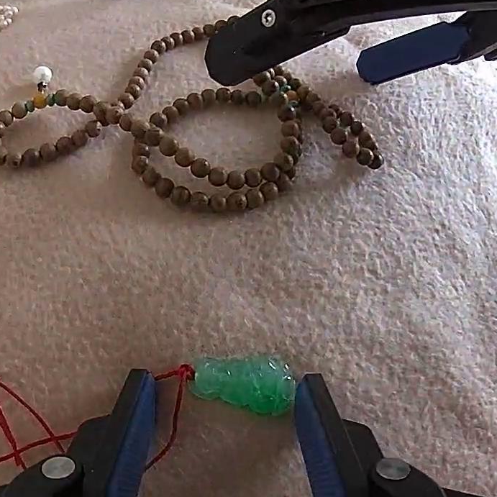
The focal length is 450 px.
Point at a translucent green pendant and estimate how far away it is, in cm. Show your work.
Location: (258, 384)
Edge pixels: (241, 407), (244, 357)
Span in the image = sqrt((244 - 241)^2 + (407 - 357)^2) = 50 px
Real span ≈ 1.5 cm
Distance = focal length * real span / span in the image = 450 * 1.5 / 50 = 13.5 cm
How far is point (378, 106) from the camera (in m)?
0.19
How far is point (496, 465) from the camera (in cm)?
12.1
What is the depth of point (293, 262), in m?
0.14
